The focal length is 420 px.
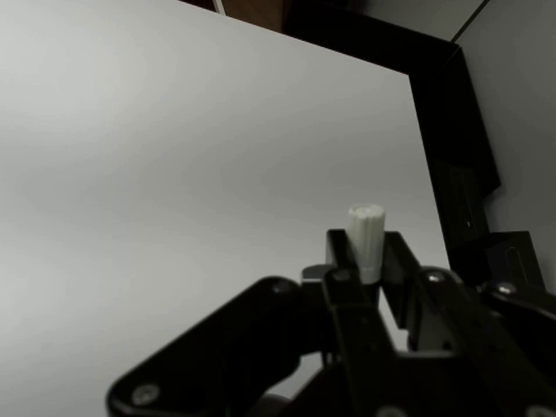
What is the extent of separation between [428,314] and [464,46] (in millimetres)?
1130

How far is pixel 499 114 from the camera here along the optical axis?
91.5 centimetres

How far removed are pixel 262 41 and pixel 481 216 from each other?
511mm

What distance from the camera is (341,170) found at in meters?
0.596

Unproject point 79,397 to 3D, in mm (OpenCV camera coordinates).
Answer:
(-165, 157, 357)

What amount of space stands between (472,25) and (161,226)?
0.968 meters

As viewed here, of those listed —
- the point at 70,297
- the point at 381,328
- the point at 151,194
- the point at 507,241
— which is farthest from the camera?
the point at 507,241

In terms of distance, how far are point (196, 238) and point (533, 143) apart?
2.321 ft

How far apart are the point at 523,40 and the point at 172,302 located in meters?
0.895

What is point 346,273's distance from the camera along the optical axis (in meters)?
0.129

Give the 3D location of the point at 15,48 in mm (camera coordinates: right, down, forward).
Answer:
(-308, -188, 511)

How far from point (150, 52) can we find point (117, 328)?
1.227 feet

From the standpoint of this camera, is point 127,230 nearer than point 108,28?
Yes

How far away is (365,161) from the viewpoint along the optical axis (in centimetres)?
62.1

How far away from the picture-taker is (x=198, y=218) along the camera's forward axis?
1.577 ft

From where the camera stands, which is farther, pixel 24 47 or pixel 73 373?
pixel 24 47

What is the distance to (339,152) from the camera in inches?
24.13

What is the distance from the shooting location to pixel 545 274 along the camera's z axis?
0.750 meters

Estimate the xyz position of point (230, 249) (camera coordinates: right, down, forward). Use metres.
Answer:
(-0.053, 0.046, 0.474)

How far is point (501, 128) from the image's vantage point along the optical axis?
902mm

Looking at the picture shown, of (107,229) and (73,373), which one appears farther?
(107,229)

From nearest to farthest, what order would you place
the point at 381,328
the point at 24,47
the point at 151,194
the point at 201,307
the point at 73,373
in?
the point at 381,328, the point at 73,373, the point at 201,307, the point at 151,194, the point at 24,47

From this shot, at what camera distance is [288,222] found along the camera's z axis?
51.9cm
